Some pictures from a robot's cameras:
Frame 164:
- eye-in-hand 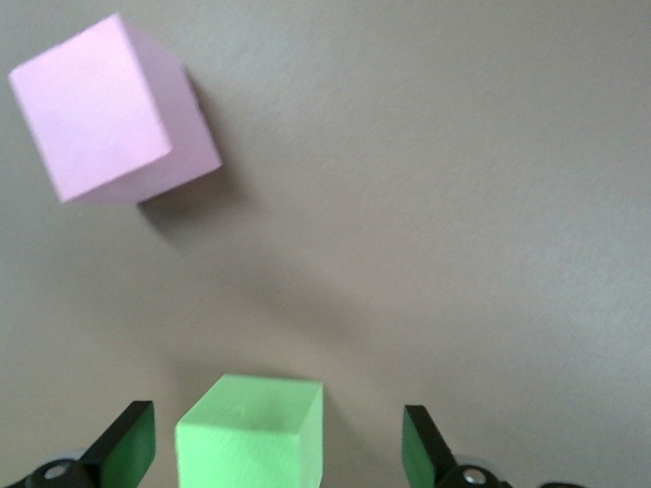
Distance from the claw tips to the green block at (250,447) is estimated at 39 millimetres.
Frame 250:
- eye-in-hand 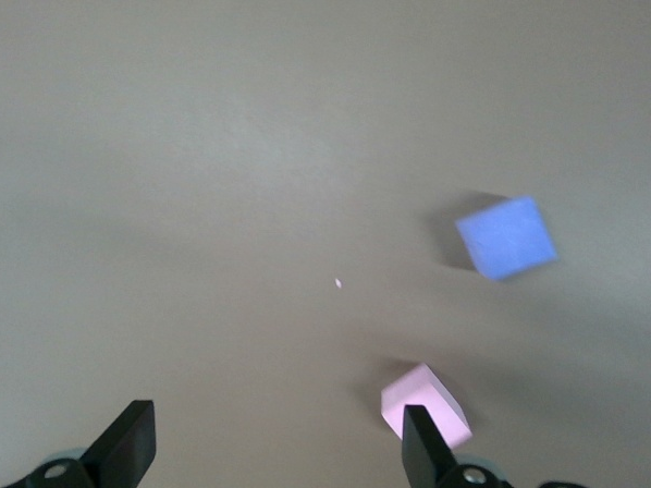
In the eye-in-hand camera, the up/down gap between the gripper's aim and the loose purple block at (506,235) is 70 millimetres up.
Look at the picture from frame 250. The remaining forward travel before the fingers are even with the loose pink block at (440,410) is 236 millimetres.
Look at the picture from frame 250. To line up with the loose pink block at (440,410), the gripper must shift right.
